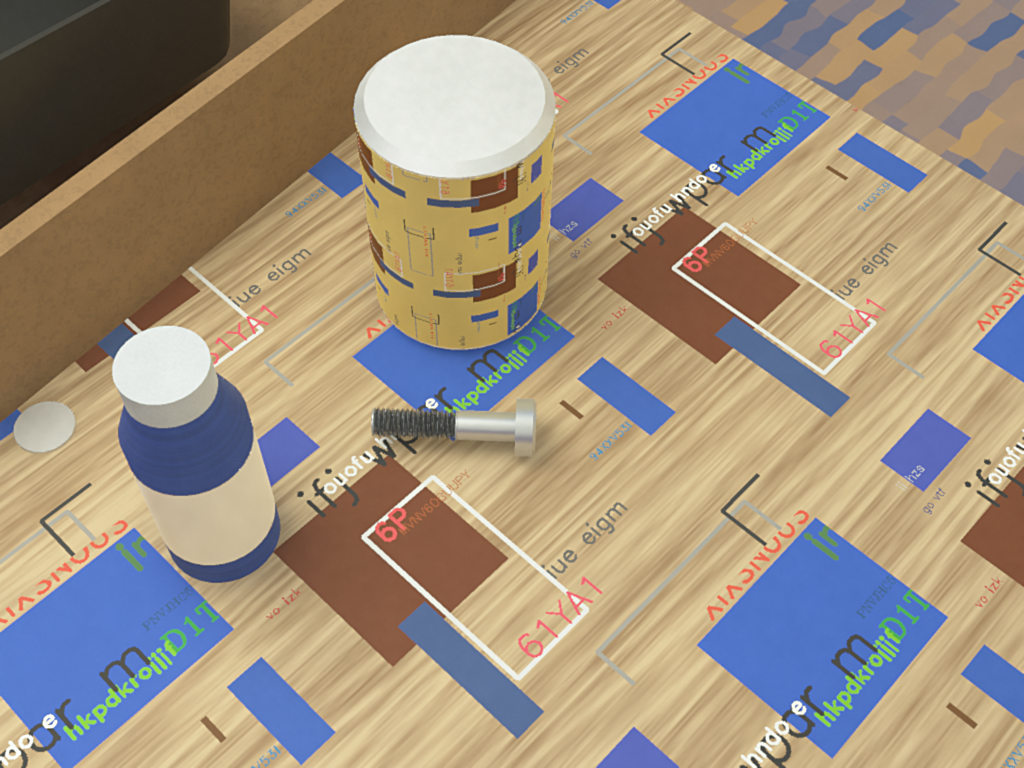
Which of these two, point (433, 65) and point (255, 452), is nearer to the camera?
point (255, 452)

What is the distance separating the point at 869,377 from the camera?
0.527 meters

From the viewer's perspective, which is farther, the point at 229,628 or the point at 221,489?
the point at 229,628

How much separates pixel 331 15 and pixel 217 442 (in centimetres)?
22.3

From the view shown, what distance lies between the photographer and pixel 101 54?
1.673 ft

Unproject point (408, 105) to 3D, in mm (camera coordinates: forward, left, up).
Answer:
(459, 37, 101)

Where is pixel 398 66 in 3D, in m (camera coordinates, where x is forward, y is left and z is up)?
(0.470, 0.042, 0.118)

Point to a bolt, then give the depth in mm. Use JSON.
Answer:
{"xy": [463, 425], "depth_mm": 492}

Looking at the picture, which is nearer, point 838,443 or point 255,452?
point 255,452

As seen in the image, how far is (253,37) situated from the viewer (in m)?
0.638

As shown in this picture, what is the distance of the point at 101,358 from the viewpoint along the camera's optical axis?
1.734ft

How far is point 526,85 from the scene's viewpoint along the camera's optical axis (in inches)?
18.31

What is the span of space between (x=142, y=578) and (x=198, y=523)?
0.055 meters

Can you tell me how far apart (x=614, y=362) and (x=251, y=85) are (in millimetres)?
189

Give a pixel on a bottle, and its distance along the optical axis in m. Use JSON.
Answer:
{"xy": [194, 456], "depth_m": 0.405}

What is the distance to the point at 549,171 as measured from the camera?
478 mm

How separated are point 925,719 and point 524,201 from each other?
233 mm

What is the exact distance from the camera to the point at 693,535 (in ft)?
1.589

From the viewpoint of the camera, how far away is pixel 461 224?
0.464 meters
